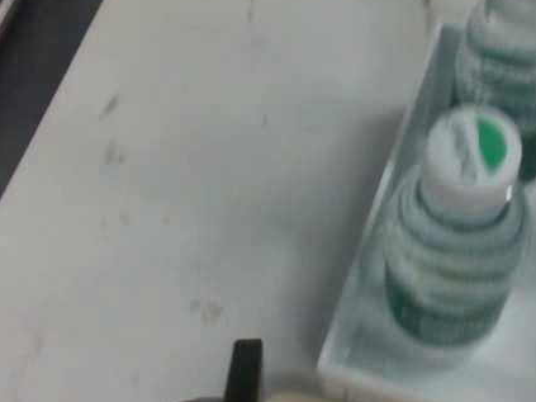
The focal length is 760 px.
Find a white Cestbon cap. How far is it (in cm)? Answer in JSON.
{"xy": [472, 159], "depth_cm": 25.5}
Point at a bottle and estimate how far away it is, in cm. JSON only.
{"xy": [527, 47], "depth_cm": 31.9}
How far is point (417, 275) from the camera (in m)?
0.314
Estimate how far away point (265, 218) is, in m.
0.466
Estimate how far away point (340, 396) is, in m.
0.389
